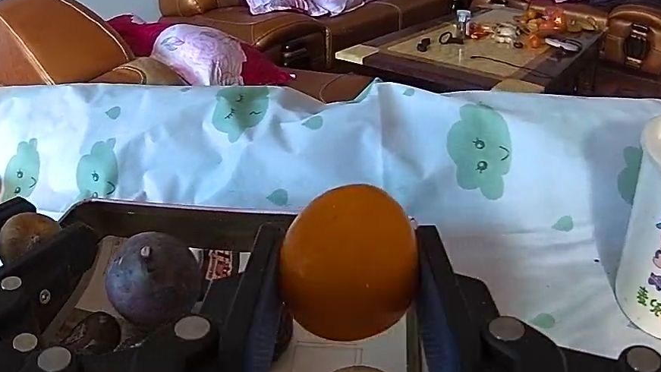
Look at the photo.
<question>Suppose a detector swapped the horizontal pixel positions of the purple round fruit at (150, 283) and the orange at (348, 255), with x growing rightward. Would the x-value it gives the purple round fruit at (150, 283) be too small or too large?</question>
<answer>Too large.</answer>
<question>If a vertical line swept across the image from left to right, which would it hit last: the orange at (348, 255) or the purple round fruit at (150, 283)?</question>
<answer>The orange.</answer>
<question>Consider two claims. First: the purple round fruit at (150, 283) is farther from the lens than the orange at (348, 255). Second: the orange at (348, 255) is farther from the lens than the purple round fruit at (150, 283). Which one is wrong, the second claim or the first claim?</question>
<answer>The second claim.</answer>
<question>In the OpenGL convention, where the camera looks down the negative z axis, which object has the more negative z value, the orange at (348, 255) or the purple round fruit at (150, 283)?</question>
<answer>The purple round fruit.</answer>
